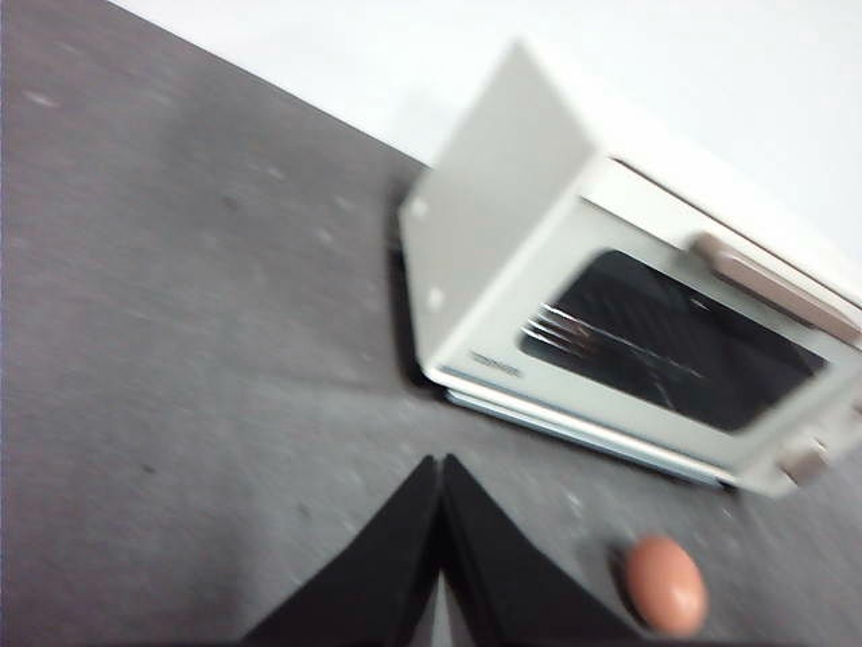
**Question:** If a level laser beam moves upward across the image from its bottom, which of the tan handle or the egg at (666, 587) does it cross first?
**Answer:** the egg

**Question:** To move the tan handle farther from the middle of the picture, which way would it have to go, left or right?
**Answer:** right

**Question:** If you stood opposite the camera facing the lens, which side is the egg at (666, 587) on, right or left?
**Answer:** left

**Question:** Which border of the image, right or left, is nearer to the tan handle?
**Answer:** right

